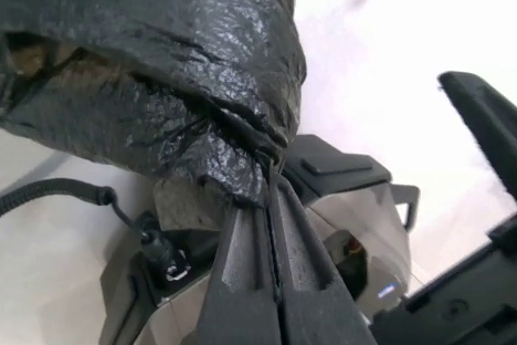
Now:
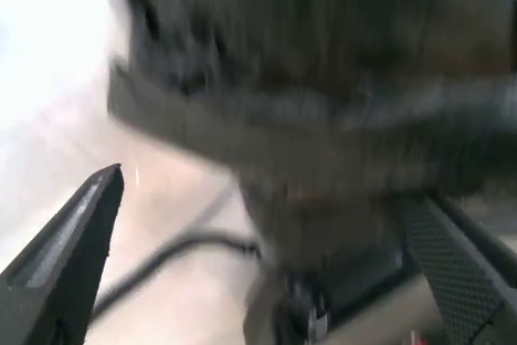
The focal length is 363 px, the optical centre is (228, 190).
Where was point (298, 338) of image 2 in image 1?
[156, 291]
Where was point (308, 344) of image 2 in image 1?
[166, 296]
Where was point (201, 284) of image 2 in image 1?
[50, 238]
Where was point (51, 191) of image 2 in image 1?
out of view
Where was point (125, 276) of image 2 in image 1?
out of view
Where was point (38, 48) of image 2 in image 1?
out of view
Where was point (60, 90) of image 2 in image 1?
out of view
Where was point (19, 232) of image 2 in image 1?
out of view
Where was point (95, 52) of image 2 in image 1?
out of view
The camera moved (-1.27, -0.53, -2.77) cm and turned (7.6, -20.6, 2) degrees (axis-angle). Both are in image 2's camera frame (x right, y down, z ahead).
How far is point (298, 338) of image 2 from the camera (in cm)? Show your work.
Match in image 1: (156, 291)
Lens distortion: small
Without the rotation = (156, 291) rotated by (-7.6, 20.6, -2) degrees = (292, 345)
Shift in y = 345 - 338 = 7 px, too small to triangulate
Estimated depth: about 39.5 cm
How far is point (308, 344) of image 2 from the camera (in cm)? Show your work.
Match in image 1: (166, 296)
Lens distortion: small
Without the rotation = (166, 296) rotated by (-7.6, 20.6, -2) degrees = (303, 352)
Shift in y = 352 - 344 = 8 px, too small to triangulate
Estimated depth: about 38.6 cm
